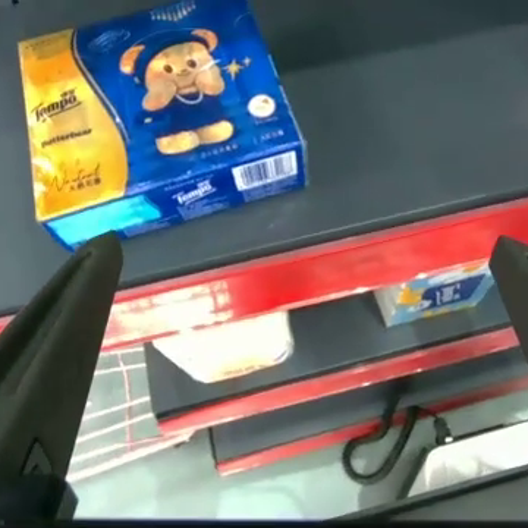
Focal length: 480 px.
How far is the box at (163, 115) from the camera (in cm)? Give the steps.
True size ≈ 15.4 cm
Opposite edges: (30, 150), (280, 86)
Size in pixels = √((280 − 30)² + (150 − 86)²) = 258 px
Distance = focal length × true size / size in pixels = 480 × 15.4 / 258 = 28.7 cm
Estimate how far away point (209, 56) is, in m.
0.300
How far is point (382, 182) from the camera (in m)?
0.314
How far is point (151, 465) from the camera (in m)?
1.183
